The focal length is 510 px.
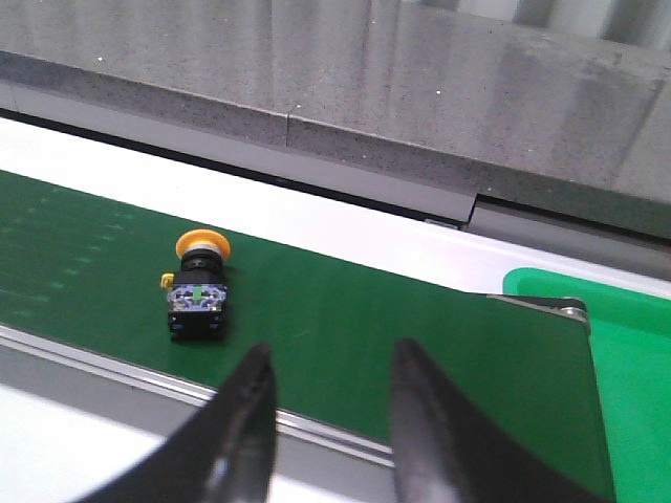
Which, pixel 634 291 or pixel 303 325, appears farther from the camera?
pixel 634 291

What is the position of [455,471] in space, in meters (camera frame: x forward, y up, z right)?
(0.065, -0.029, 0.015)

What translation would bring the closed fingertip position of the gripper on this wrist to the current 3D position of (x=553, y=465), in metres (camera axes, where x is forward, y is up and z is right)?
(0.182, -0.098, 0.123)

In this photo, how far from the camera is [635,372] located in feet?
1.47

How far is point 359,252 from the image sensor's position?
21.13 inches

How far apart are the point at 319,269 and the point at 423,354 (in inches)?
11.93

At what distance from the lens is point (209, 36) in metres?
0.71

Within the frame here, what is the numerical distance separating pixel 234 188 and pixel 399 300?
0.29 meters

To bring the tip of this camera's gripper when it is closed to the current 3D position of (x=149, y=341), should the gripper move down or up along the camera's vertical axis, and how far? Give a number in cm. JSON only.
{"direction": "down", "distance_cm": 3.4}

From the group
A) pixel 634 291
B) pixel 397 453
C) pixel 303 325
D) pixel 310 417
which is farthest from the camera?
pixel 634 291

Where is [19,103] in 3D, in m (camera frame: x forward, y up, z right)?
(0.645, 0.169, -0.388)

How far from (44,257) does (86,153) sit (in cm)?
27.2

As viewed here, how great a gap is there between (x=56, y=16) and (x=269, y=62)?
0.30 meters

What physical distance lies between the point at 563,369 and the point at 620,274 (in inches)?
10.14

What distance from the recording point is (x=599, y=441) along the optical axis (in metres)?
0.31

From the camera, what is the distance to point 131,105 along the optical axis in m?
0.60

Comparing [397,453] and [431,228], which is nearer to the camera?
[397,453]

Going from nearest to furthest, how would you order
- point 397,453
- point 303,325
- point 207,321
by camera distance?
point 397,453 < point 207,321 < point 303,325

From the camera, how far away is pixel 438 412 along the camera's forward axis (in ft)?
0.27

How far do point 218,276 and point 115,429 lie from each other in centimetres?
12.5

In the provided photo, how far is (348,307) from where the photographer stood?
1.241 ft

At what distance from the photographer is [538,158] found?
54.6 cm

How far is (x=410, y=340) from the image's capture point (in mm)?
361

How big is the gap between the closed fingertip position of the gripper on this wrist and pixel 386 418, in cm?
21.0

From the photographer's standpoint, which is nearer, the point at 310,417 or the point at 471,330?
the point at 310,417

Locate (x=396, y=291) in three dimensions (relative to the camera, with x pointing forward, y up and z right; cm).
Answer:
(39.8, -4.0, 5.0)

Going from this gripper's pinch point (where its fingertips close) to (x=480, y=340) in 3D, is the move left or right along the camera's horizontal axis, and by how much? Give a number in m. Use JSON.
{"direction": "right", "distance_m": 0.103}
